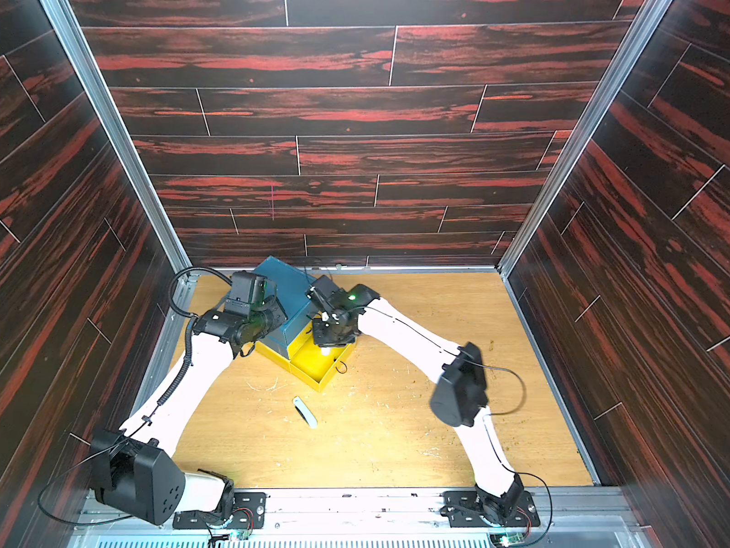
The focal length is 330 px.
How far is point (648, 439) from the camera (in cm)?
70.2
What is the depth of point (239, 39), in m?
0.71
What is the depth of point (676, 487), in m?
0.65
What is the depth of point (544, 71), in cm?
76.7
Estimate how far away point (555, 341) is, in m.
1.00
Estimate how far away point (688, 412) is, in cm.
62.5
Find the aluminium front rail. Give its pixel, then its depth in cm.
(603, 516), 74.5 cm
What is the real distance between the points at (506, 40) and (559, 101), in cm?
21.8
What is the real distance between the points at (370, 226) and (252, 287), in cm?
60.9
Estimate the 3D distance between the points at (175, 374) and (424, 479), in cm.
63.7
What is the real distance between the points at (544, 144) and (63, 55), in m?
1.17
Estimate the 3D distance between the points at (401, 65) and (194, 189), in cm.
64.5
